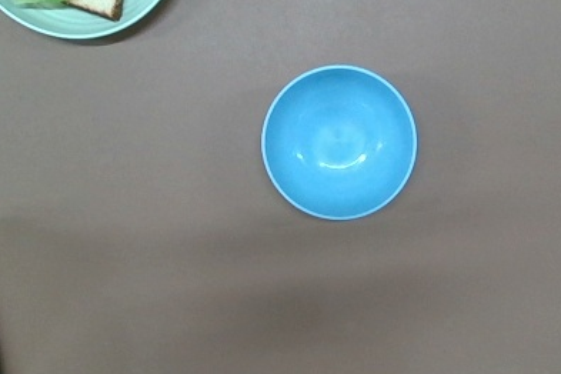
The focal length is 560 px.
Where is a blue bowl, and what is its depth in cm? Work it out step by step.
Pixel: (339, 136)
Opposite edges: (261, 142), (416, 142)
Span in the image = 416 − 261 = 155 px
Real span ≈ 13.9 cm
Distance from the camera = focal length × real span / span in the image = 560 × 13.9 / 155 = 50.2 cm
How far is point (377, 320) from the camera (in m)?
0.561
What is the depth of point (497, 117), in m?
0.526
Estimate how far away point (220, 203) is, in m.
0.538
